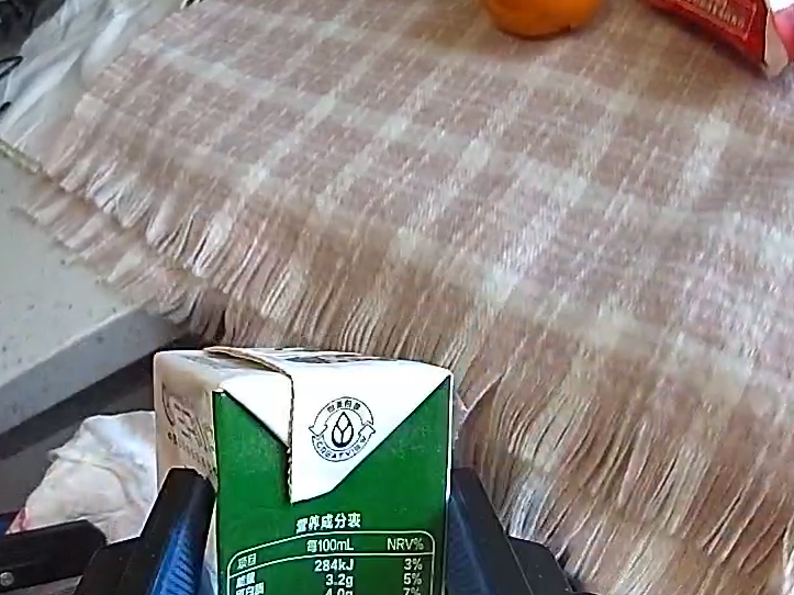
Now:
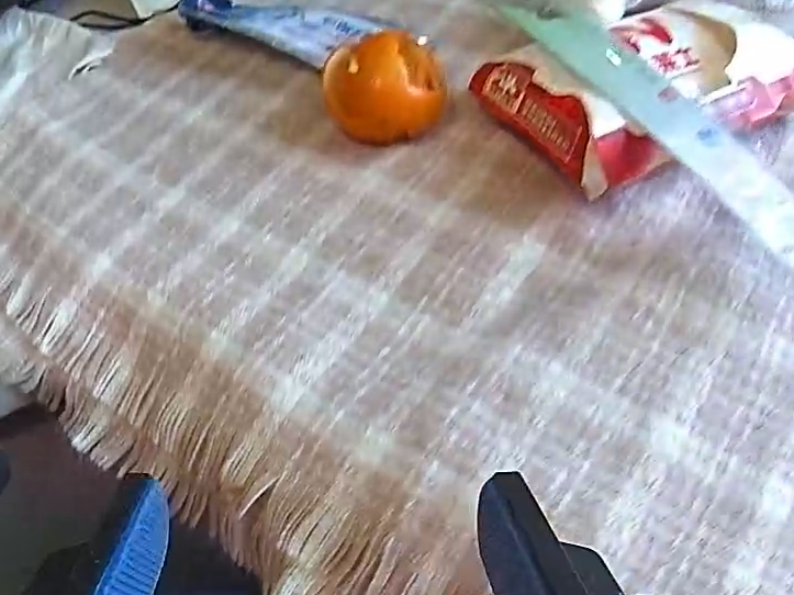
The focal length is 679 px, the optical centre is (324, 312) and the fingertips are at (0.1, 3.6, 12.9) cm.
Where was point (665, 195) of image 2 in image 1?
out of view
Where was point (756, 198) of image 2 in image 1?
out of view
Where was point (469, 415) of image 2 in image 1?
[705, 285]
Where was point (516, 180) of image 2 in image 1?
[687, 66]
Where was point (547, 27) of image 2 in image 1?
out of view
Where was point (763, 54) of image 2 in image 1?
out of view
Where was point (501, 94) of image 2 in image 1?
out of view
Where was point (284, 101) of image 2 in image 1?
[427, 8]
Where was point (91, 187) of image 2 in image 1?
[229, 105]
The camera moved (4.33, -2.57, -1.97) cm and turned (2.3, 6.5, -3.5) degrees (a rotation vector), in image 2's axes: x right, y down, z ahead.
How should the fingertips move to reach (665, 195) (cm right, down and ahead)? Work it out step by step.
Match in image 1: out of view, so can't triangulate
Estimated depth ≈ 24.1 cm
Right of the camera ≈ 13.4 cm
Down from the camera ≈ -4.6 cm
Offset = (right, down, depth) - fingertips = (13.4, -4.6, 24.1) - (0.1, 3.6, 12.9) = (13.3, -8.2, 11.2) cm
Between the fingers? no
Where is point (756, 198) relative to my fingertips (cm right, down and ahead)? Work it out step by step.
Match in image 1: out of view, so can't triangulate
Estimated depth ≈ 18.6 cm
Right of the camera ≈ 14.0 cm
Down from the camera ≈ -3.7 cm
Offset = (right, down, depth) - fingertips = (14.0, -3.7, 18.6) - (0.1, 3.6, 12.9) = (13.9, -7.3, 5.7) cm
Between the fingers? no
